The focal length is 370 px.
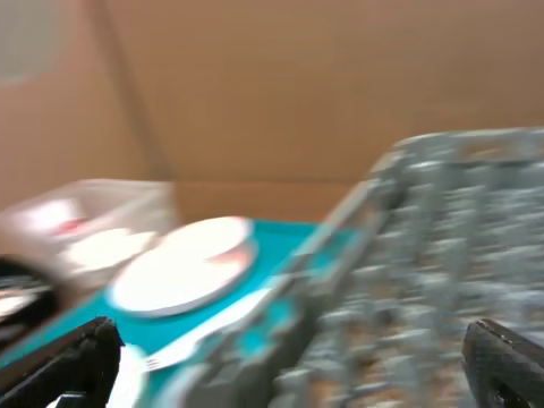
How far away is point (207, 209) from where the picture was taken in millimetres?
730

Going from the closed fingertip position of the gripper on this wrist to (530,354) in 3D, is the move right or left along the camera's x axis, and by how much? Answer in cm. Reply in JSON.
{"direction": "right", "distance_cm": 4.6}

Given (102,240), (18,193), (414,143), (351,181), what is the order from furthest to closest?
(18,193)
(351,181)
(102,240)
(414,143)

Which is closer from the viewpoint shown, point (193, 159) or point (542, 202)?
point (542, 202)

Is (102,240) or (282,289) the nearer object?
(282,289)

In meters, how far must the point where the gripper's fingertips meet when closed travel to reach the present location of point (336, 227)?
0.251

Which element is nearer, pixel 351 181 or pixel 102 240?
pixel 102 240

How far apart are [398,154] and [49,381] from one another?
0.488 meters

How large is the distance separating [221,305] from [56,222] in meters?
0.495

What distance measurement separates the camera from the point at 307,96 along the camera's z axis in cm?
67.3

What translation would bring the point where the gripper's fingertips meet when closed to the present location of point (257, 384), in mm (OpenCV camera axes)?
(-14, 89, 158)

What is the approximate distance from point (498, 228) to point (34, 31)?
96.7 centimetres

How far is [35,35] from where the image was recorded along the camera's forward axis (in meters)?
0.824

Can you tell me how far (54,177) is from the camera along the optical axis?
85.6 centimetres

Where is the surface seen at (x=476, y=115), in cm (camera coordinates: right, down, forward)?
(29.8, -13.0, 51.7)

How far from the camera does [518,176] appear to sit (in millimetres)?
436

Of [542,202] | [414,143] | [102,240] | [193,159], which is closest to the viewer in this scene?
[542,202]

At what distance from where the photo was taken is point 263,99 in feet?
2.419

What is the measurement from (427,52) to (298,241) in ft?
1.091

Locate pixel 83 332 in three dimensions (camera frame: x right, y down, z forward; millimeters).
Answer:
(-42, 28, 83)

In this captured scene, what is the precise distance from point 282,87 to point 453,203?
0.387 meters

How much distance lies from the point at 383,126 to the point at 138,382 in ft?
1.666

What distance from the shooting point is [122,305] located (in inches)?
18.18

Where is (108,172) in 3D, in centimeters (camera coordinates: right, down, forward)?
(-41.6, -8.0, 96.0)

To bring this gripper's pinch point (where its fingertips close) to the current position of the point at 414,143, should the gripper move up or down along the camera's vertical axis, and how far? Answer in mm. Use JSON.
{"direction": "up", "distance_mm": 120}

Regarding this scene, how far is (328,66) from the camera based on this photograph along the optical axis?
624 mm

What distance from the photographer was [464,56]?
494mm
